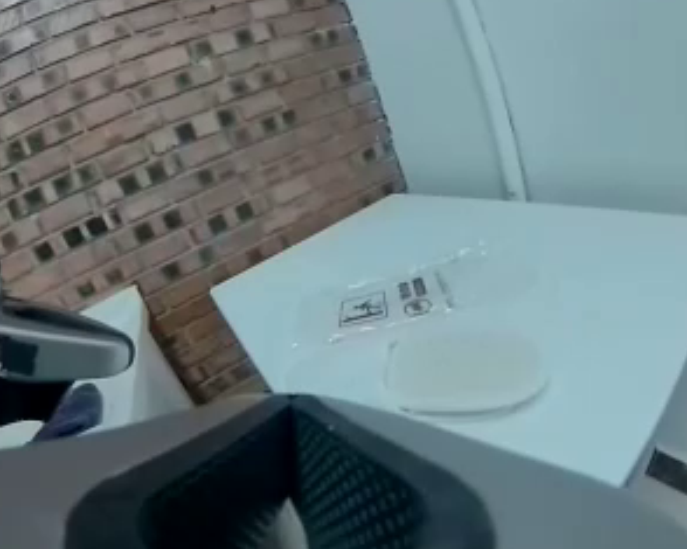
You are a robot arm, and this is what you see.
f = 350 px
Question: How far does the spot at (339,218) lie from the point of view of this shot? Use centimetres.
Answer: 103.7

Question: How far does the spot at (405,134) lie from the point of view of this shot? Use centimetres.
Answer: 99.4

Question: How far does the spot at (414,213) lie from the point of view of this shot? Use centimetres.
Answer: 85.2

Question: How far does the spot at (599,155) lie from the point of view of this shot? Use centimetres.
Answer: 57.5

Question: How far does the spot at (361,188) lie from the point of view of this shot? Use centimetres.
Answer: 104.4

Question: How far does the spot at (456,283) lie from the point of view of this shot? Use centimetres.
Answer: 53.5

